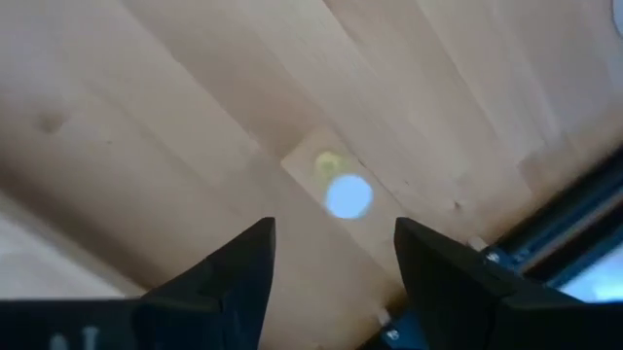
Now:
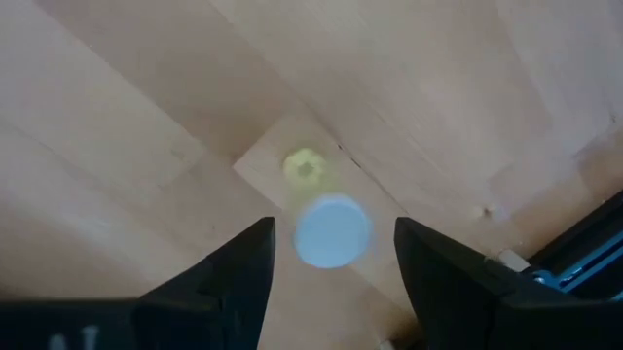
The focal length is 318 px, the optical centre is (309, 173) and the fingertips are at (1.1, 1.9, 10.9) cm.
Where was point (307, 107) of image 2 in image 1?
[329, 121]
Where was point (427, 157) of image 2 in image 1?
[412, 160]
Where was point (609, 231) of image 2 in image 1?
[546, 223]
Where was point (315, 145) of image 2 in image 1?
[335, 149]
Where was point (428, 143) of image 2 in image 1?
[412, 151]
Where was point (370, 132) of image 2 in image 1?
[372, 142]
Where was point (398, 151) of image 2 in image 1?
[391, 155]
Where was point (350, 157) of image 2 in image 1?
[358, 159]
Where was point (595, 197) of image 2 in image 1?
[537, 198]
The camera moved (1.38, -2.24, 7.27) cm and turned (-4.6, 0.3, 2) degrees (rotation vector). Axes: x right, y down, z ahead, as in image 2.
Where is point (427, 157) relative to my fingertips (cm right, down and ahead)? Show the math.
Same point in image 1: (412, 160)
Lens distortion: small
Corrected for the turn = (412, 160) rotated by (4.6, -0.3, -2) degrees = (410, 131)
Parallax in y = 131 - 157 = -26 px
Pixels from centre = 131 - 173 = -42 px
Depth = (focal length * move down - pixels from centre * move ahead) / parallax = (318 * (-2.24) - (-42) * 7.27) / (-26) = (-712.32 - (-305.34)) / (-26) = -406.98 / (-26) = 15.7 cm
Right of the camera = (x - centre x) * depth / focal length = (427 - 309) * 15.7 / 318 = 5.8 cm
Down from the camera = (y - centre y) * depth / focal length = (157 - 173) * 15.7 / 318 = -0.8 cm
Offset = (right, down, depth) - fingertips = (5.8, -0.8, 15.7) - (1.1, 1.9, 10.9) = (4.7, -2.7, 4.8) cm
Between the fingers? no
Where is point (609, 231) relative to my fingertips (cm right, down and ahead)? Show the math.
Same point in image 1: (546, 223)
Lens distortion: small
Corrected for the turn = (546, 223) rotated by (4.6, -0.3, -2) degrees = (543, 189)
Parallax in x = 543 - 609 = -66 px
Pixels from centre = 543 - 309 = 234 px
Depth = (focal length * move right - pixels from centre * move ahead) / parallax = (318 * 1.38 - 234 * 7.27) / (-66) = (438.84 - 1701.18) / (-66) = -1262.34 / (-66) = 19.1 cm
Right of the camera: about 18.3 cm
Down from the camera: about 3.6 cm
Offset = (right, down, depth) - fingertips = (18.3, 3.6, 19.1) - (1.1, 1.9, 10.9) = (17.2, 1.7, 8.2) cm
Between the fingers? no
